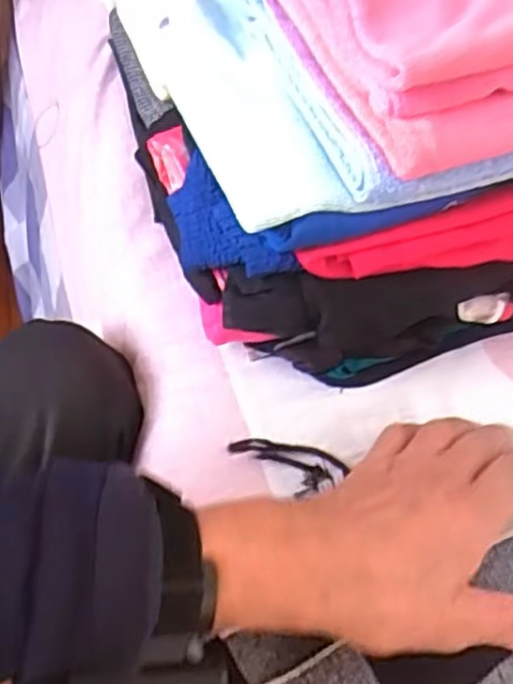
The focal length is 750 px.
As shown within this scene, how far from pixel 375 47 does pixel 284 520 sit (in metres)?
0.23

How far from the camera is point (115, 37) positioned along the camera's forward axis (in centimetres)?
63.9

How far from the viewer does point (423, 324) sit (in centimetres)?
48.4

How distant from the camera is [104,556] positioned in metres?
0.31

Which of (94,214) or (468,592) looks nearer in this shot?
(468,592)

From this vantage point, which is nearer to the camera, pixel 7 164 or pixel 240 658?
pixel 240 658

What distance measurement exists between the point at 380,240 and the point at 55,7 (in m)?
0.54

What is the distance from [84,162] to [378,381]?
1.129 ft

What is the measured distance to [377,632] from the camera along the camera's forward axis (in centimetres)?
35.1

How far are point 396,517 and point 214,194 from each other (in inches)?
8.09

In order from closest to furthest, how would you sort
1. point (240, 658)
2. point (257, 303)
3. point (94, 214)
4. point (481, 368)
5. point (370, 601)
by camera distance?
point (370, 601), point (240, 658), point (257, 303), point (481, 368), point (94, 214)

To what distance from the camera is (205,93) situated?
505mm

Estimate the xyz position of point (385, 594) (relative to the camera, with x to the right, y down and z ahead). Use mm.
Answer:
(55, 107, 351)

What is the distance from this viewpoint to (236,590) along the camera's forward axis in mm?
327

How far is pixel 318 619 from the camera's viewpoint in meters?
0.34

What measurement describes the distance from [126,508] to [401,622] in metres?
0.13

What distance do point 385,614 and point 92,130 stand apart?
0.48 m

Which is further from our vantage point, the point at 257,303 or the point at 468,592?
the point at 257,303

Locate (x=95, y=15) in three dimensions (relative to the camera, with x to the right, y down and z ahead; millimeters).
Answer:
(-163, -330, 708)

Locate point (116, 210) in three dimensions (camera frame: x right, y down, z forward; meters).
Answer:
(-0.115, -0.108, 0.597)

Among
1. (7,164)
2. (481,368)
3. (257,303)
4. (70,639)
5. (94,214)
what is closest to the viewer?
(70,639)

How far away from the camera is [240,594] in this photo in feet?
1.08

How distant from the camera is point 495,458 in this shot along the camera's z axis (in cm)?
42.0
